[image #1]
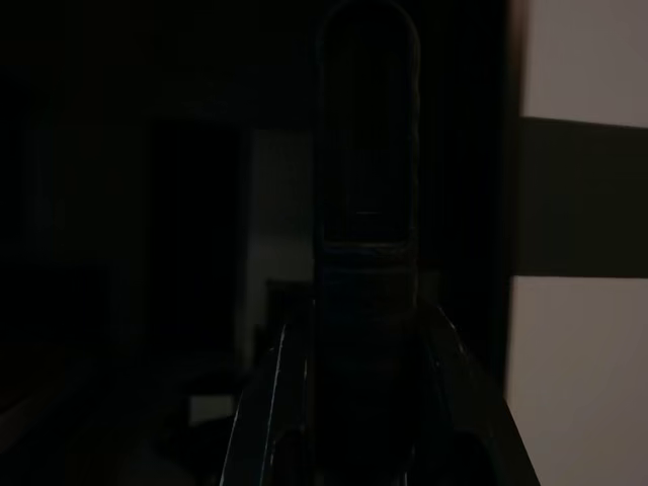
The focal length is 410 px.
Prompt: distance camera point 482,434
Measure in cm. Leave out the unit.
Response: 6.1

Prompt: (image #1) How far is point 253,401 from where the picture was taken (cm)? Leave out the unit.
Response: 6.7

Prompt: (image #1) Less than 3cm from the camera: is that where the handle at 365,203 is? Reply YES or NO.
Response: NO.

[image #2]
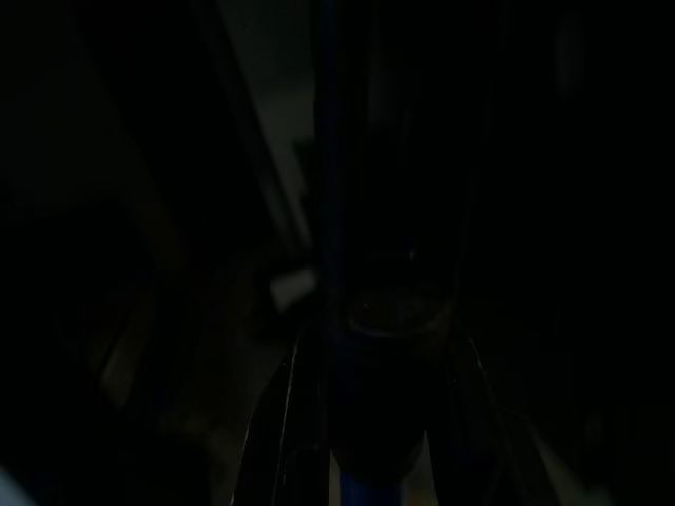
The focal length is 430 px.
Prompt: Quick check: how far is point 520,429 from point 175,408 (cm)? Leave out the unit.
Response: 102.2

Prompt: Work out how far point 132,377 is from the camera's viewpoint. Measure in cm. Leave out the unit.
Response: 90.5

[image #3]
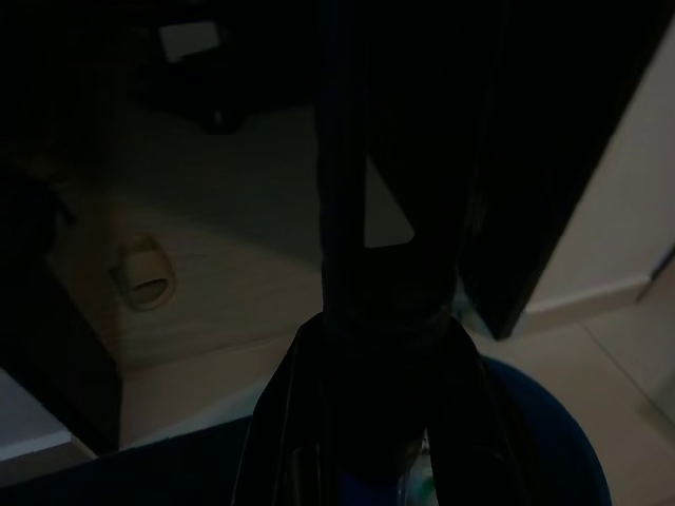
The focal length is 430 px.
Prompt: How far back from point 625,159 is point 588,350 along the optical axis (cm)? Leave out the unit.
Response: 23.4

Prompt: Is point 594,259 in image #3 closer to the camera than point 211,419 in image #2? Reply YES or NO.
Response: YES.

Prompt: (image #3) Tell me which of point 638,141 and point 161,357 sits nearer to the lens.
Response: point 638,141

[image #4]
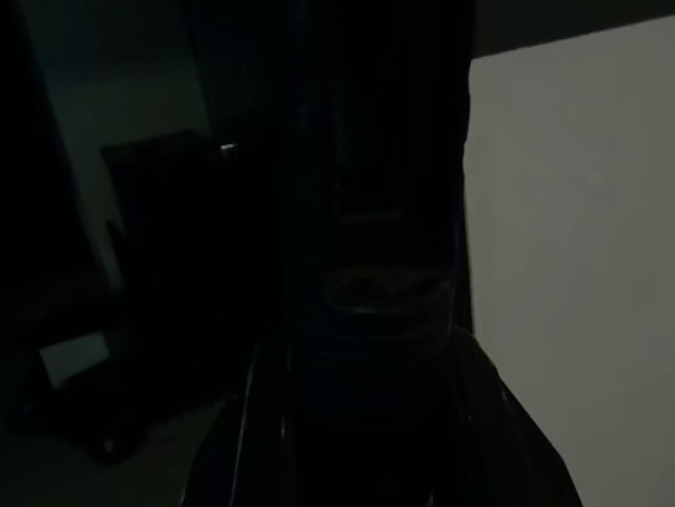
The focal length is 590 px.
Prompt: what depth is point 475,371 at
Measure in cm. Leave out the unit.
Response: 8.3

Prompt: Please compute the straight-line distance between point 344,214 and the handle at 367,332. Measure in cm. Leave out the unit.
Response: 1.5

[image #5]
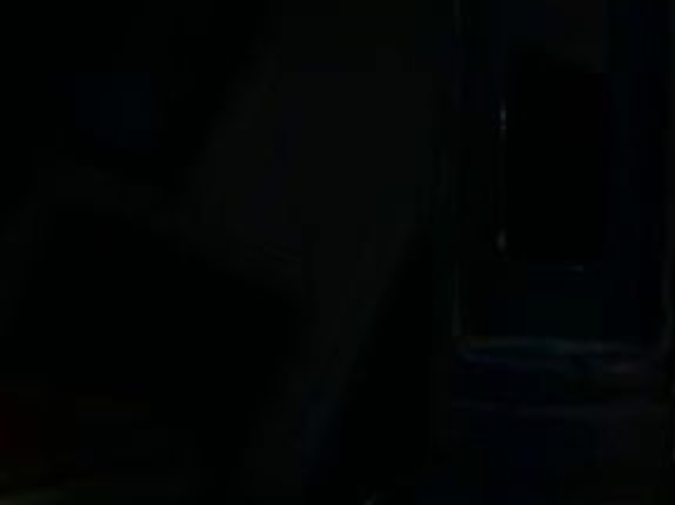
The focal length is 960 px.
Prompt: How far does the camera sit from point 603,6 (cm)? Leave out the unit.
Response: 7.2

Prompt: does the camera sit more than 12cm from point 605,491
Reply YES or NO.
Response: NO.

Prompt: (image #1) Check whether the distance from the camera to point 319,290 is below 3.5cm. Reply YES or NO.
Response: NO.

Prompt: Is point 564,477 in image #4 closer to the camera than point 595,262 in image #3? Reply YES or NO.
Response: YES.

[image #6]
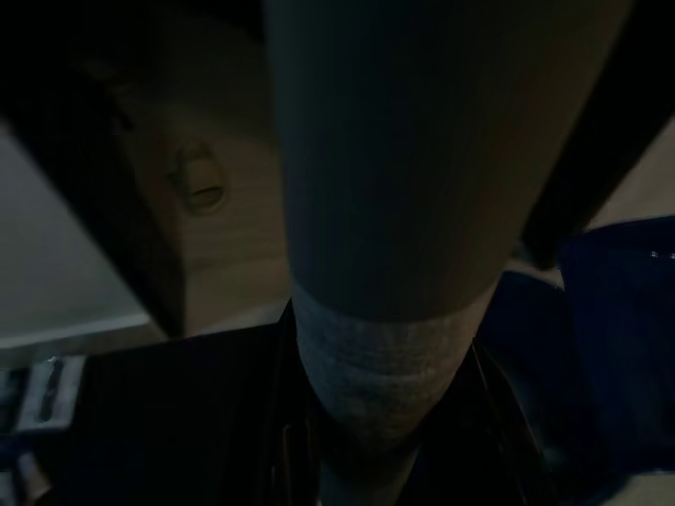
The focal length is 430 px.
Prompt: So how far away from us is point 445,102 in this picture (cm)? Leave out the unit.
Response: 4.1

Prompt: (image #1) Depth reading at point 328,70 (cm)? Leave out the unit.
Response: 7.6

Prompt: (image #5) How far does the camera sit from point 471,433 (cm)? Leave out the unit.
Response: 7.2

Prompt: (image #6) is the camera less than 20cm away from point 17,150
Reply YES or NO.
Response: NO.

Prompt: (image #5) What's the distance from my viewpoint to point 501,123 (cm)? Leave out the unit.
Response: 7.3

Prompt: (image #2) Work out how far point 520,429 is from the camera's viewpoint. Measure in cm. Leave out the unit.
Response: 6.6

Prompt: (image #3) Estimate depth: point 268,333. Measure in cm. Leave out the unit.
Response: 85.8

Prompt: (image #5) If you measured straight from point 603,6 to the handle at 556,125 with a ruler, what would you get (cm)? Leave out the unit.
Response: 1.0

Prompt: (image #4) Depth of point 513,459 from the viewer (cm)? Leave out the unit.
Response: 7.4

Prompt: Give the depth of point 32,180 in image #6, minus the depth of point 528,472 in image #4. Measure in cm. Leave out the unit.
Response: 37.9

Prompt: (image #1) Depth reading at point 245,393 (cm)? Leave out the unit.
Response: 6.8

